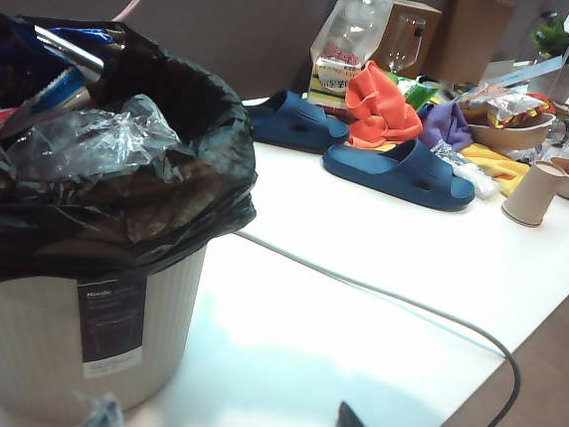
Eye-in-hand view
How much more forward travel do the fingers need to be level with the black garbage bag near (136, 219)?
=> It's 138 millimeters.
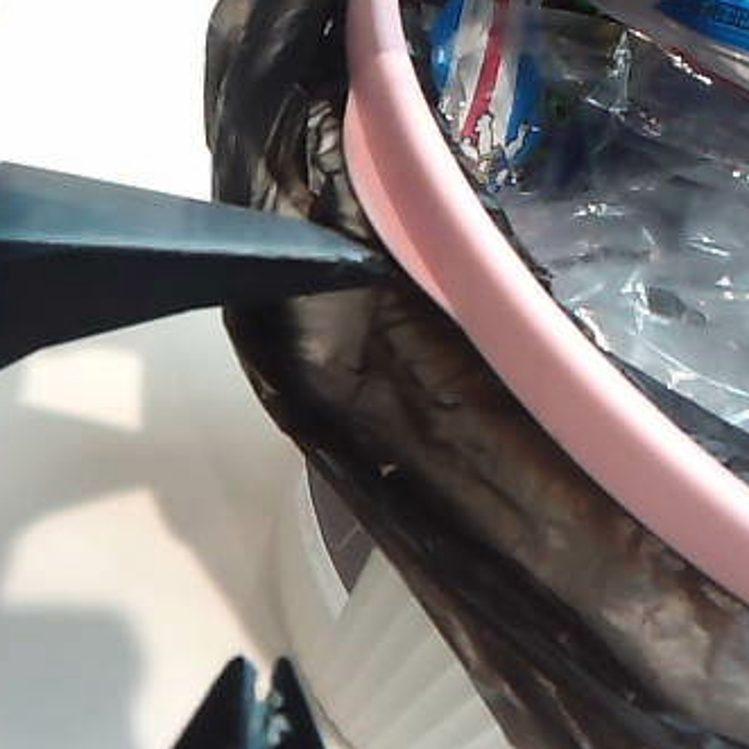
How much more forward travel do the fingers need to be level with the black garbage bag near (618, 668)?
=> It's 37 millimeters.
